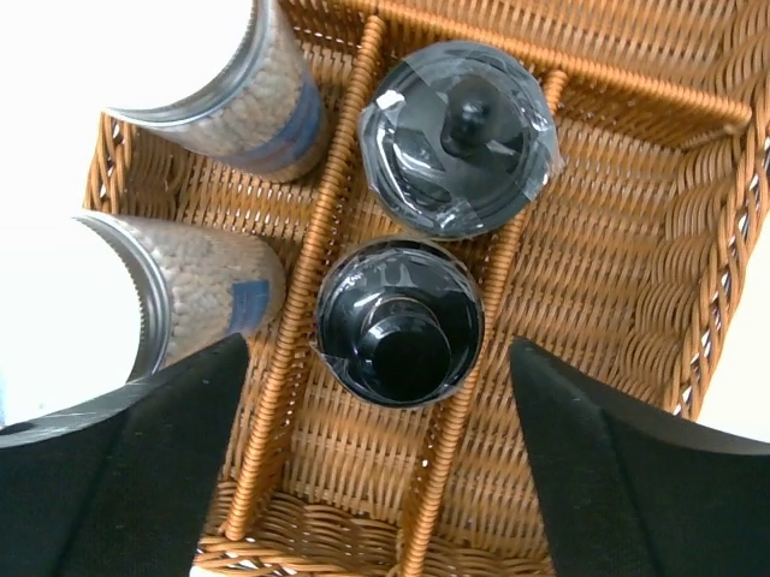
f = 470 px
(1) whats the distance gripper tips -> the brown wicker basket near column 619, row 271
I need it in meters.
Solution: Roughly 0.174 metres.
